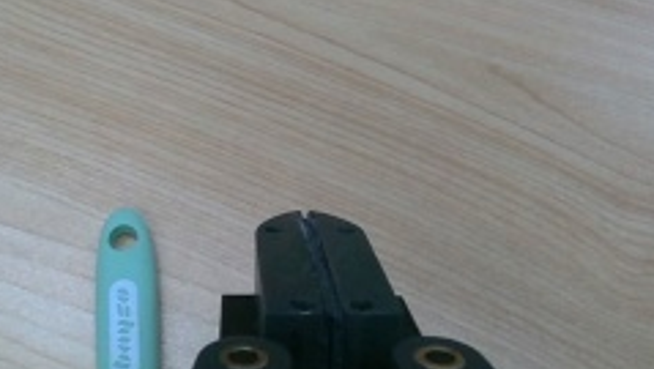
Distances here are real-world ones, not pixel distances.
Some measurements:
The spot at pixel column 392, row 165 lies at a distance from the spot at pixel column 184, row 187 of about 6.0 cm.
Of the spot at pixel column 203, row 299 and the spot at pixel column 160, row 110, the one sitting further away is the spot at pixel column 160, row 110.
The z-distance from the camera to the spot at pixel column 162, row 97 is 17.9 cm.
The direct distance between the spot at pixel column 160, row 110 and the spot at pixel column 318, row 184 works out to 5.3 cm.
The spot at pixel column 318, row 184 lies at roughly 16.9 cm from the camera.
